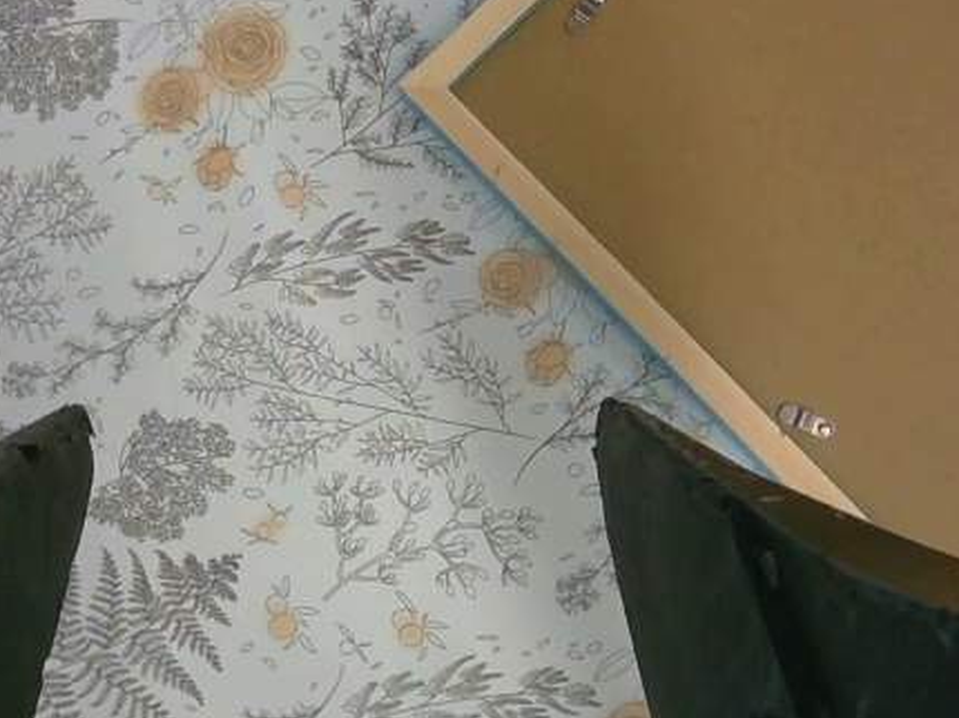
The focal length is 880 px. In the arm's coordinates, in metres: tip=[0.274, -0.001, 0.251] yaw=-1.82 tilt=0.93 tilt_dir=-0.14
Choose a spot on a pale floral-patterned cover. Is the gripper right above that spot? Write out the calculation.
Pale floral-patterned cover: pixel (295, 398)
Going straight down, the gripper lands at: (425, 385)
Error right in the picture ≈ -0.058 m
Error up in the picture ≈ -0.006 m
Picture right, in the arm's axes = (cos(yaw), sin(yaw)) = (cos(-1.82), sin(-1.82)) = (-0.247, -0.969)
Picture up, in the arm's axes = (-sin(yaw), cos(yaw)) = (0.969, -0.247)
Move = error right × picture right + error up × picture up = -0.058 × (-0.247, -0.969) + (-0.006) × (0.969, -0.247) = (0.009, 0.058) m
New position = tip + move = (0.274, -0.001) + (0.009, 0.058) = (0.283, 0.057) m
Distance to move = √(0.009² + 0.058²) = 0.059 m
Lined up (within 0.02 m)? 0.059 ≥ 0.02, so no
